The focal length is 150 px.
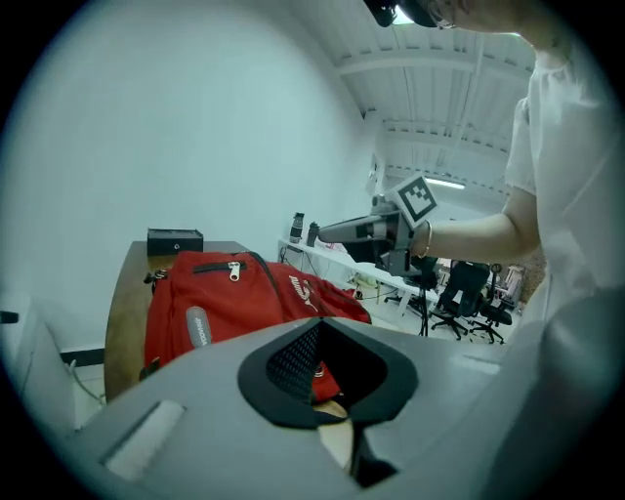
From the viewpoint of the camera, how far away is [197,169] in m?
0.582

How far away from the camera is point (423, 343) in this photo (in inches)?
2.22

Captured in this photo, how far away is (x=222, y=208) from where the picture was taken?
76.2 centimetres

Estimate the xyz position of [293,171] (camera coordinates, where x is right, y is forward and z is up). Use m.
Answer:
(-0.168, 1.097, 0.626)

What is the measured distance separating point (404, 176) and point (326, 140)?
10.325 ft

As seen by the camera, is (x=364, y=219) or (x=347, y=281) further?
(x=347, y=281)

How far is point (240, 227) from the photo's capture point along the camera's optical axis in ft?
2.946

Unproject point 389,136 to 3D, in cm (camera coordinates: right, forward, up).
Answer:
(135.2, 211.4, 204.9)

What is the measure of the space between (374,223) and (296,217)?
0.953 m

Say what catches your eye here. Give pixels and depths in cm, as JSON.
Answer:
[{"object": "backpack", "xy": [226, 294], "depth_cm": 18.9}]

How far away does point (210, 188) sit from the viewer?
0.672 meters

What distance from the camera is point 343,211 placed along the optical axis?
6.287 feet

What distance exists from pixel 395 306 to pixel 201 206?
2.609 meters

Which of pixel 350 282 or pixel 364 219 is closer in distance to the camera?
pixel 364 219

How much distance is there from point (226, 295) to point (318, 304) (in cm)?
18.5

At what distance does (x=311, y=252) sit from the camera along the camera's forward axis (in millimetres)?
1035

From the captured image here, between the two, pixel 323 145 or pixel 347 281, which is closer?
pixel 323 145

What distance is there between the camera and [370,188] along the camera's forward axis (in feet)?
6.719
